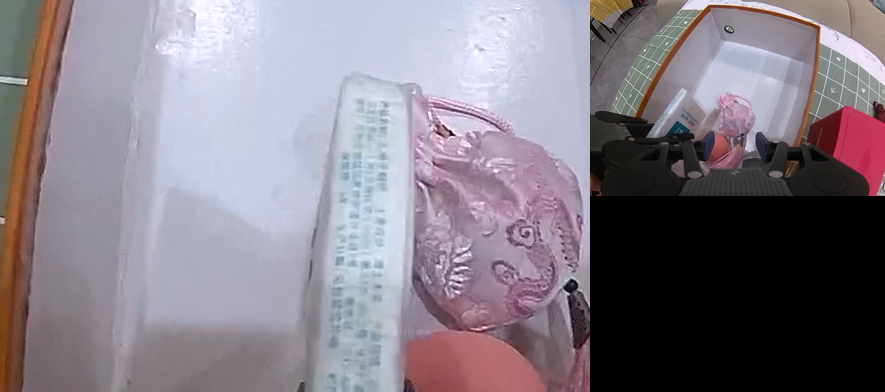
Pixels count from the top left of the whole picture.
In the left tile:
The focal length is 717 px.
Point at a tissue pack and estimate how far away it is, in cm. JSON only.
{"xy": [362, 298], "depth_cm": 10.4}
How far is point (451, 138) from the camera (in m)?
0.215
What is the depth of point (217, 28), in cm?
23.8
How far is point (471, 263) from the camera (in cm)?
20.3
